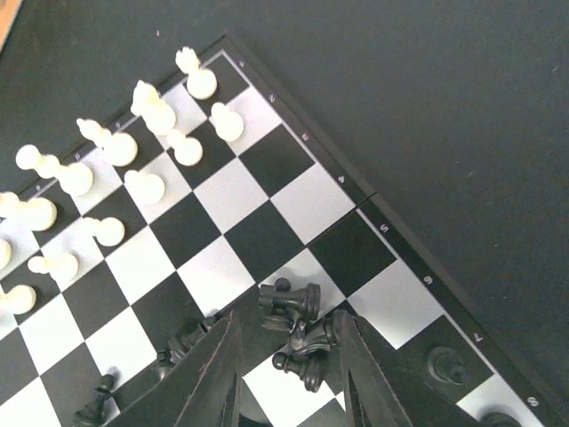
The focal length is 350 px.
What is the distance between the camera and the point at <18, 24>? 27 centimetres
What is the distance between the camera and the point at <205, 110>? 21 centimetres
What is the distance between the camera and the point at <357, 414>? 8 centimetres
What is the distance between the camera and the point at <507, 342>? 15 centimetres
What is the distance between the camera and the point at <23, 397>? 19 centimetres
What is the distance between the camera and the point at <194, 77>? 20 centimetres
